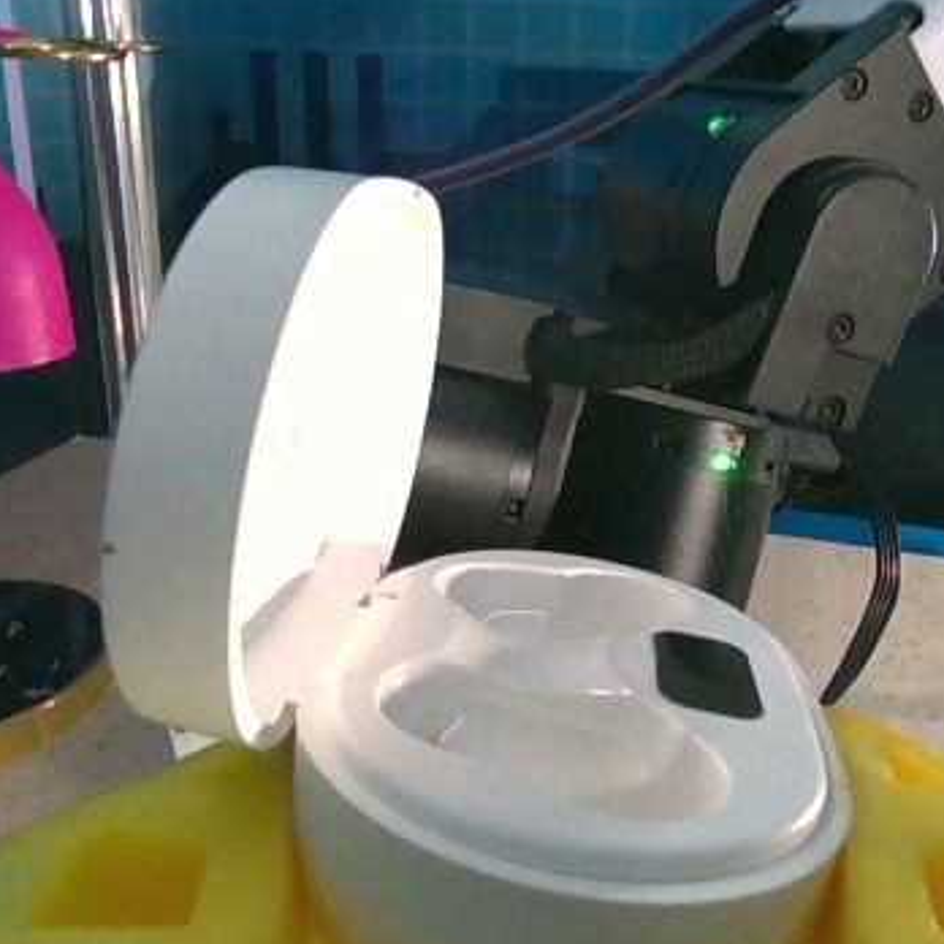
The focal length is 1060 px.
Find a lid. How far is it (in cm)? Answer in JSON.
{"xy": [242, 500], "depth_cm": 7.2}
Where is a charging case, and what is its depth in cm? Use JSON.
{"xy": [573, 790], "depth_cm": 7.3}
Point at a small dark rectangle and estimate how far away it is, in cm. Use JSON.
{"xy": [701, 674], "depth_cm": 8.5}
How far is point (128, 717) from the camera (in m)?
0.50
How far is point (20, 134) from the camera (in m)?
0.75
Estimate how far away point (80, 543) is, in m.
0.67
